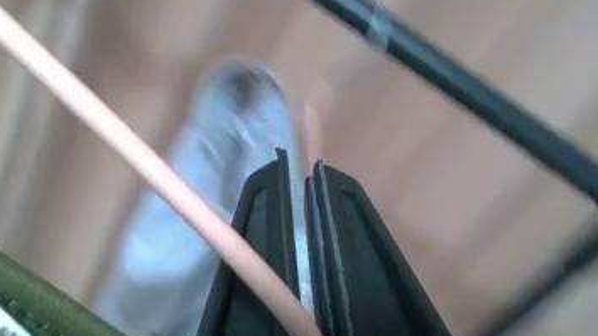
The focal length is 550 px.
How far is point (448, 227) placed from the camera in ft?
2.32

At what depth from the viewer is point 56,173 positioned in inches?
32.18

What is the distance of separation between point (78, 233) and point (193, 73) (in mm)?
354

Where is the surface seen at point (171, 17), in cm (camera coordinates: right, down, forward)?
(-15.8, -18.4, 68.0)

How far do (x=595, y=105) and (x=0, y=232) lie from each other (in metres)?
0.88

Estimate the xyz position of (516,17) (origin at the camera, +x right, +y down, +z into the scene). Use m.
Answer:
(0.218, -0.151, 0.582)

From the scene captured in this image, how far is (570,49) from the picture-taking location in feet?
1.92

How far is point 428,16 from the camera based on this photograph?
0.60 metres

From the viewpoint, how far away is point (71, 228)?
85.7 centimetres

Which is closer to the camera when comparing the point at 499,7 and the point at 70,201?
the point at 499,7

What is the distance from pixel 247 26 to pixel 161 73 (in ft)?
0.46

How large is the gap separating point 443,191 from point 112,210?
47.7cm

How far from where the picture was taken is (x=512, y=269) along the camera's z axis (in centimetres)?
72.5

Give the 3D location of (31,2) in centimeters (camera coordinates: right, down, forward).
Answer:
(-35.3, -21.8, 71.2)

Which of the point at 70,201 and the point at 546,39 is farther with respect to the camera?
the point at 70,201

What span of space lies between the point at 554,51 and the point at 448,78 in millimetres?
291

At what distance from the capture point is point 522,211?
68.7cm

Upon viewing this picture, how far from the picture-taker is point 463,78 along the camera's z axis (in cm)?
35.7

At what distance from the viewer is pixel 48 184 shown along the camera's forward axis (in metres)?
0.83

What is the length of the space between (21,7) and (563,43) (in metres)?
0.66
